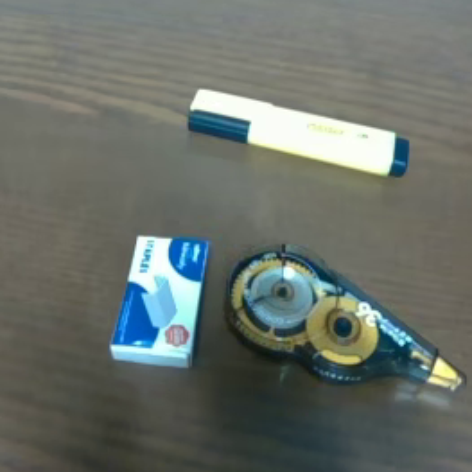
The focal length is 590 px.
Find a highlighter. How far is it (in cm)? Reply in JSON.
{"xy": [241, 119], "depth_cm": 30.8}
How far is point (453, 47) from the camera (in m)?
0.388
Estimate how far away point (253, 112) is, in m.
0.312
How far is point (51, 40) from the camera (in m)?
0.365
